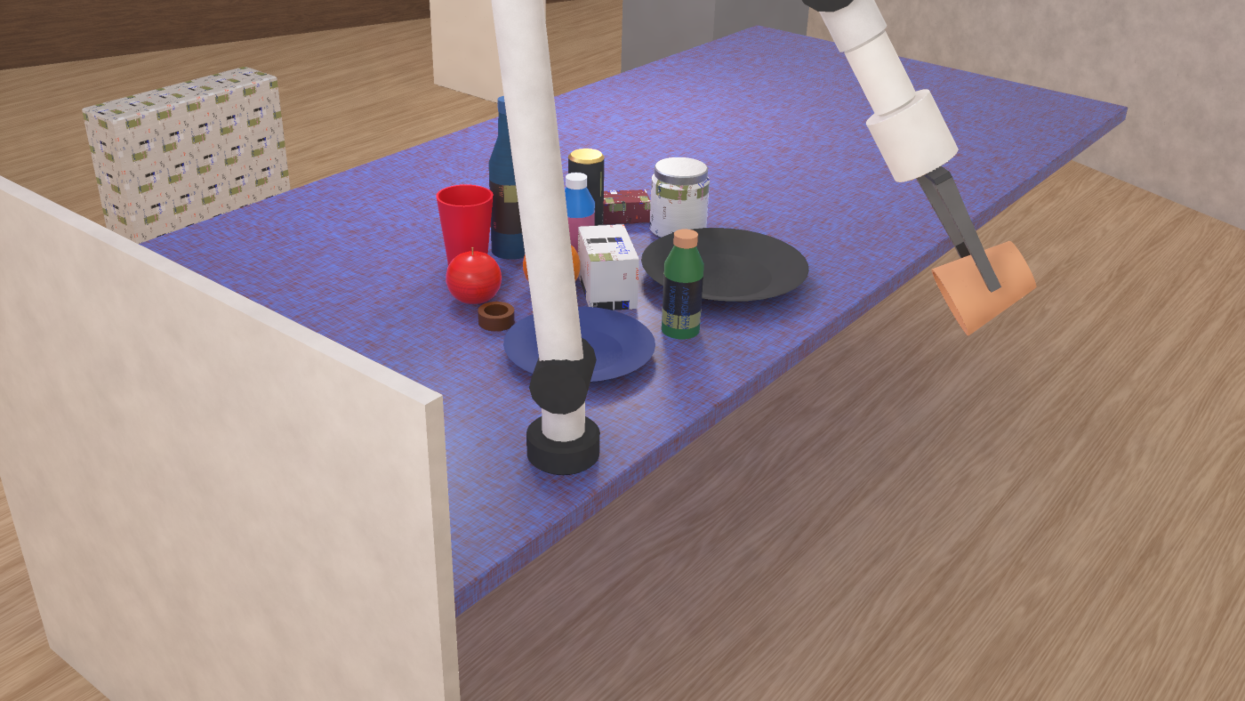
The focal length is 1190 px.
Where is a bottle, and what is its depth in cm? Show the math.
Pixel: (682, 287)
Opposite edges: (679, 338), (686, 229)
Size in pixels = √((686 - 679)² + (338 - 229)²) = 109 px
Real size ≈ 14.5 cm
Distance = focal length · real size / size in pixels = 1190 · 14.5 / 109 = 158.3 cm
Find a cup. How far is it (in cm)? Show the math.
Pixel: (465, 218)
Opposite edges: (441, 226), (490, 218)
Size in pixels = √((490 - 441)² + (226 - 218)²) = 50 px
Real size ≈ 6.9 cm
Distance = focal length · real size / size in pixels = 1190 · 6.9 / 50 = 164.2 cm
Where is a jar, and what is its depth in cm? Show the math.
Pixel: (678, 196)
Opposite edges: (651, 196), (708, 198)
Size in pixels = √((708 - 651)² + (198 - 196)²) = 57 px
Real size ≈ 8.5 cm
Distance = focal length · real size / size in pixels = 1190 · 8.5 / 57 = 177.5 cm
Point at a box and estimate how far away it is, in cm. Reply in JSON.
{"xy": [608, 267], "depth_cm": 157.6}
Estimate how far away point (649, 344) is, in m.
1.503
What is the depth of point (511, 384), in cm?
144.0
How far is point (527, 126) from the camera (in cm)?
110.5
